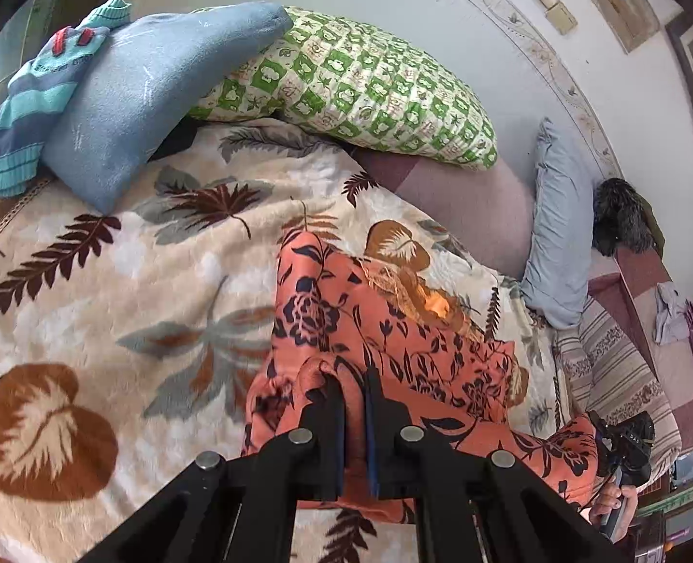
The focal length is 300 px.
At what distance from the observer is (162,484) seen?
143 millimetres

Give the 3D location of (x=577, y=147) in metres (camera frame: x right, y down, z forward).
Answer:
(0.709, -0.431, 0.640)

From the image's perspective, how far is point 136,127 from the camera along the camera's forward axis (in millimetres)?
212

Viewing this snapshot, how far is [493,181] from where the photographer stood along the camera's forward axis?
2.026ft

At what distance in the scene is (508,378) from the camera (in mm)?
449

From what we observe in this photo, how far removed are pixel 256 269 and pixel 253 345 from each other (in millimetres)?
85

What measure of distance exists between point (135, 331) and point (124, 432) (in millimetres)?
83

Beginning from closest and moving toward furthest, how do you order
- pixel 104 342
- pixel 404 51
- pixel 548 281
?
pixel 104 342
pixel 404 51
pixel 548 281

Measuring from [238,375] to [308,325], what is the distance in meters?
0.075

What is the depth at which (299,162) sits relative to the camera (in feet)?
1.365

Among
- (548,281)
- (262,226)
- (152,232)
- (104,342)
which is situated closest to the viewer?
(104,342)

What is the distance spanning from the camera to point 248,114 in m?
0.353

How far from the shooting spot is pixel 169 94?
22.3 cm

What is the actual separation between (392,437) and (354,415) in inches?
0.80

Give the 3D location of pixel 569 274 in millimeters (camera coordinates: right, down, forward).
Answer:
(615, -31, 654)

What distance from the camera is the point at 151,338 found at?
7.83 inches

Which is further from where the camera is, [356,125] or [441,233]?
[441,233]

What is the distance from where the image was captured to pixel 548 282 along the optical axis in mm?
632

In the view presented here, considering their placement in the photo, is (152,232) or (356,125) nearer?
(152,232)

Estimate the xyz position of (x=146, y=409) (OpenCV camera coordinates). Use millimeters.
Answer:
(-150, 92, 169)

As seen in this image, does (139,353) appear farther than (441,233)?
No

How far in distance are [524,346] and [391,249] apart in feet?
1.513

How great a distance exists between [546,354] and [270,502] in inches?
35.06
